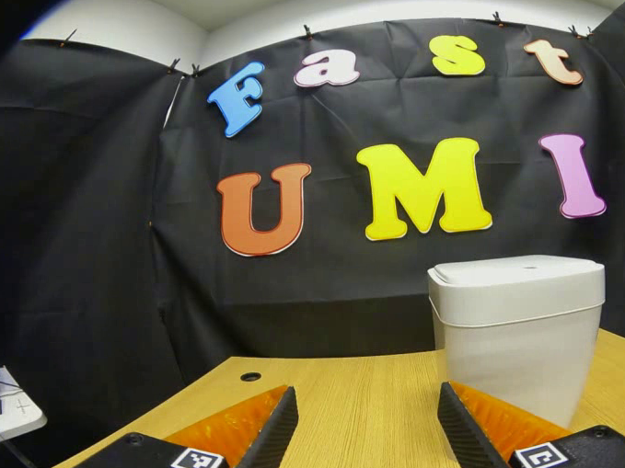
Q: Find the distance between the surface at (547, 172) and the camera. No need to be exact.
A: roughly 592mm
Q: When you look at this picture and think about how far things are from the camera, which would you say is nearer, the wooden table at (354, 408) or the white desktop bin at (515, 339)?
A: the white desktop bin
Q: How far does the surface at (508, 65) lie from the point of view of this shot? No need to be exact.
A: roughly 675mm
Q: Compute the depth of the surface at (216, 381) in camera coordinates. No need to be exact.
A: roughly 582mm
